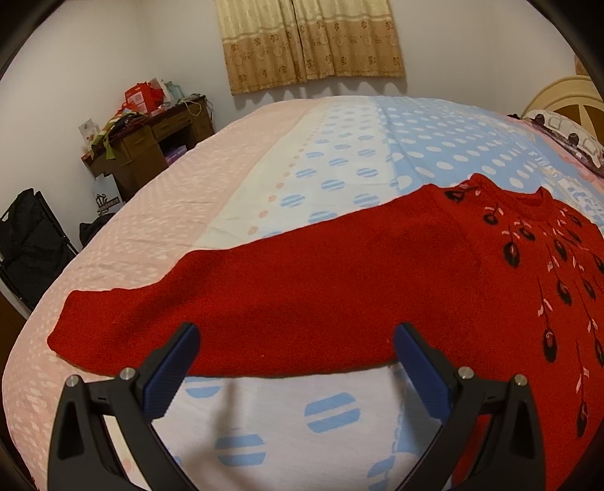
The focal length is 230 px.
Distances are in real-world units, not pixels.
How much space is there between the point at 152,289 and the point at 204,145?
0.583 m

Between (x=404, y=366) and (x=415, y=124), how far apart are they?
58.6 cm

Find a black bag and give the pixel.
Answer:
(26, 234)

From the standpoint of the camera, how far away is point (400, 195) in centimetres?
25.1

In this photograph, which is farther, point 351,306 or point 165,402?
point 351,306

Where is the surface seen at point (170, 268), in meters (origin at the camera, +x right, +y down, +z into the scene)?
(-0.136, 0.012, 0.226)

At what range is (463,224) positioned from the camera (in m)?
0.186

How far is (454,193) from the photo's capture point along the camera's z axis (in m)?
0.226

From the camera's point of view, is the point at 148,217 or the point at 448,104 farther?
the point at 448,104

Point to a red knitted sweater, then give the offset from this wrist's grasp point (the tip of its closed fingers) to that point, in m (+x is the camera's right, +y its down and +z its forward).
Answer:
(340,287), offset (0.033, -0.013, 0.038)

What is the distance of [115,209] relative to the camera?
1.351 meters

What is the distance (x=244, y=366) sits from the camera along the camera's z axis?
136mm

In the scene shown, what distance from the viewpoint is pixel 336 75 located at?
56.78 inches

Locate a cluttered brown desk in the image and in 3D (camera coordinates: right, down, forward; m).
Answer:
(151, 140), at (-1.030, -0.842, 1.257)

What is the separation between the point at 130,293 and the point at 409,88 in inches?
87.64

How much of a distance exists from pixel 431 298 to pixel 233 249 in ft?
0.597

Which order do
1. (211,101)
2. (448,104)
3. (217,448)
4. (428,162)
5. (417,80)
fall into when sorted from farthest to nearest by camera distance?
(211,101), (417,80), (448,104), (428,162), (217,448)

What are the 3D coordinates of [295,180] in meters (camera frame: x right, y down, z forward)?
(0.000, -0.112, 0.321)

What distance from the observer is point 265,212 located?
274mm

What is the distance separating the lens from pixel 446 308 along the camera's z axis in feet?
0.437
